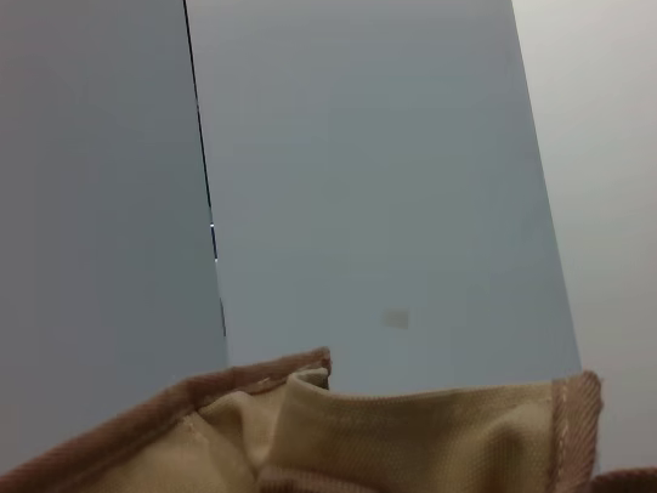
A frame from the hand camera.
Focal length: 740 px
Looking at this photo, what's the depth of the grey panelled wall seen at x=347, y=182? About 0.882 m.
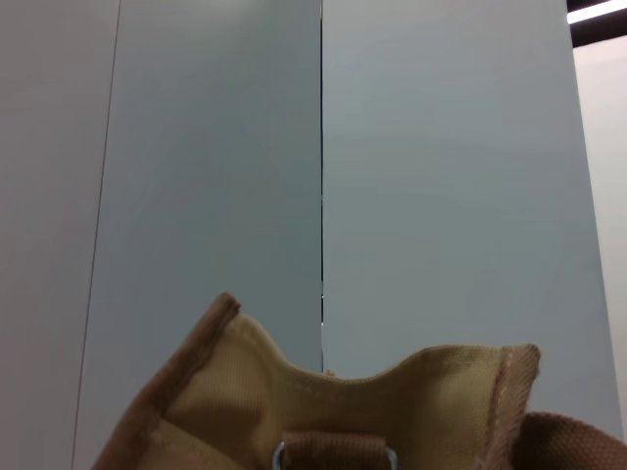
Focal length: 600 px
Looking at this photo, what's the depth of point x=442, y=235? About 0.900 m.
